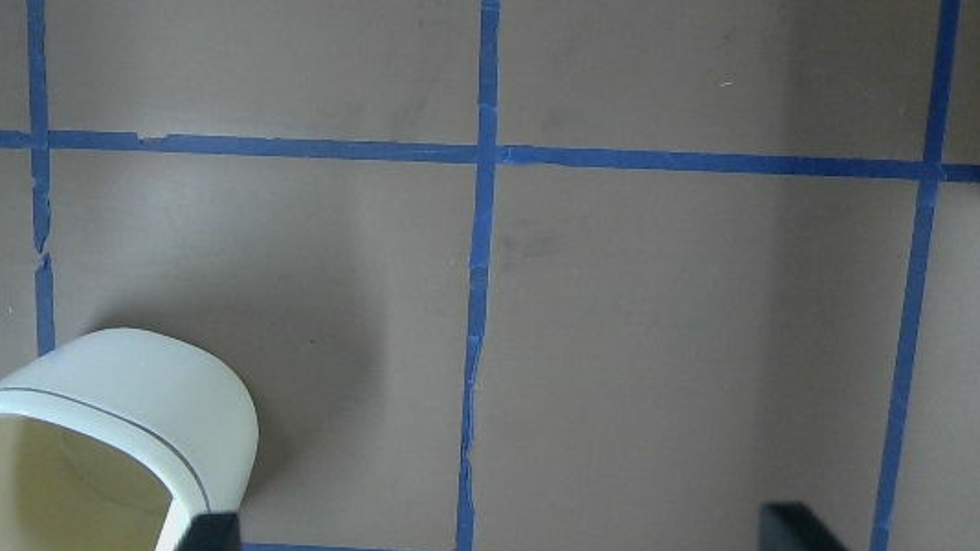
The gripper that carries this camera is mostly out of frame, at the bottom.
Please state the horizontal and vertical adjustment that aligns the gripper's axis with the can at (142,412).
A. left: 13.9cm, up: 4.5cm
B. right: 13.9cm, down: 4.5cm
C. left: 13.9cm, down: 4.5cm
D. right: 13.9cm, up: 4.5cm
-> C.
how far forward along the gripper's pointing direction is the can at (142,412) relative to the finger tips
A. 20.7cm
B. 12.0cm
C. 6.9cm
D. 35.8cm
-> A.
